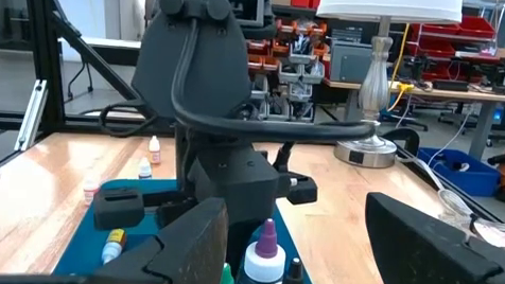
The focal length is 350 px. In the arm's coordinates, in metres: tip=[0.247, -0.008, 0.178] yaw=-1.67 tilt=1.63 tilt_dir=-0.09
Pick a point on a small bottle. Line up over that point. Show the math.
Small bottle: at (116, 242)
Where the gripper would land: below the picture
Error right in the picture: about -0.154 m
Error up in the picture: about 0.213 m
Picture right, in the arm's axes = (cos(yaw), sin(yaw)) = (cos(-1.67), sin(-1.67)) = (-0.099, -0.995)
Picture up, in the arm's axes = (-sin(yaw), cos(yaw)) = (0.995, -0.099)
Move = error right * picture right + error up * picture up = -0.154 * (-0.099, -0.995) + 0.213 * (0.995, -0.099) = (0.227, 0.132) m
Target = tip + move = (0.247, -0.008) + (0.227, 0.132) = (0.474, 0.124) m
Distance to move = sqrt(0.227^2 + 0.132^2) = 0.263 m
Lined up to begin with (within 0.02 m)? 0.263 >= 0.02, so no
